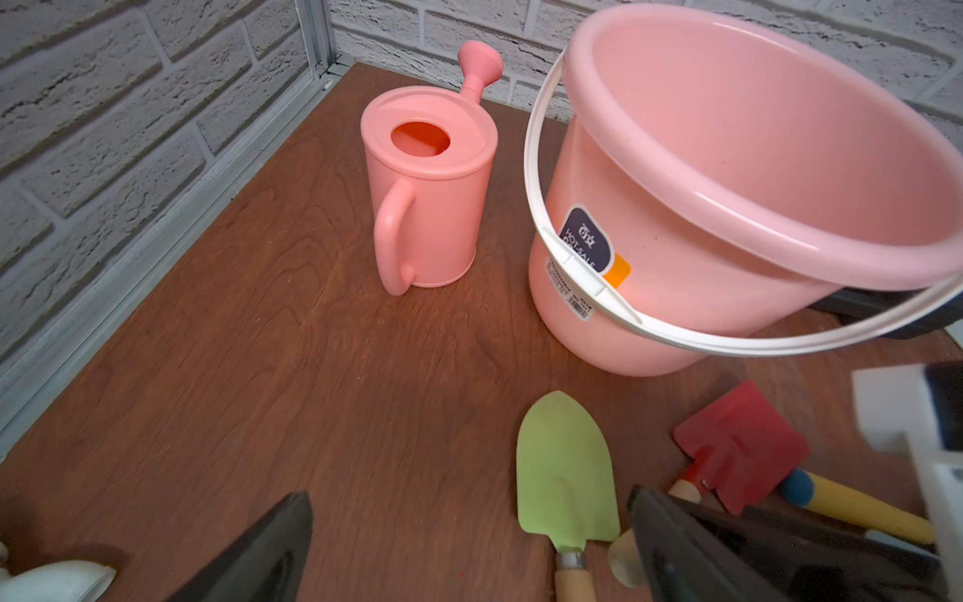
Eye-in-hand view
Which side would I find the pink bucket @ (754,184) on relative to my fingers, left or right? right
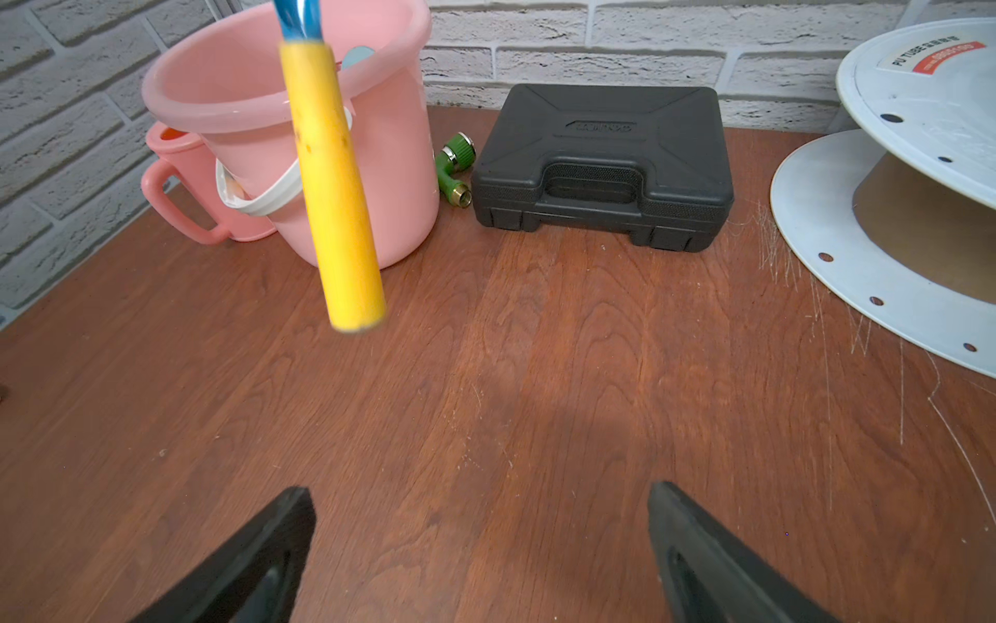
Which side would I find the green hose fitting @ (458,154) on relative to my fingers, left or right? left
